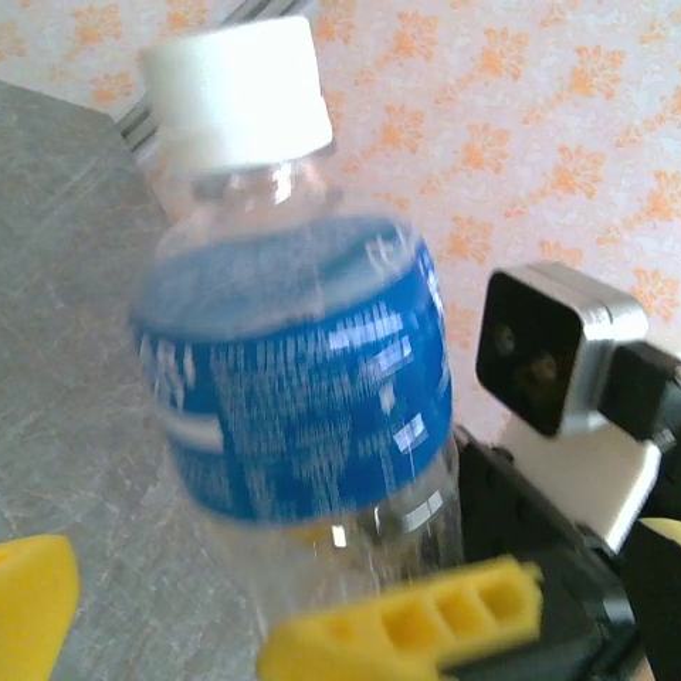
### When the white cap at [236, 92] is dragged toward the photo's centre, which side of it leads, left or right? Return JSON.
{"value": "right"}

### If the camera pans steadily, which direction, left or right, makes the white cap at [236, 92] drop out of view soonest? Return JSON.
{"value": "right"}

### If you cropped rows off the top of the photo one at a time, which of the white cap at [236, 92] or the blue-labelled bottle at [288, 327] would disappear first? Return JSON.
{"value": "the white cap"}

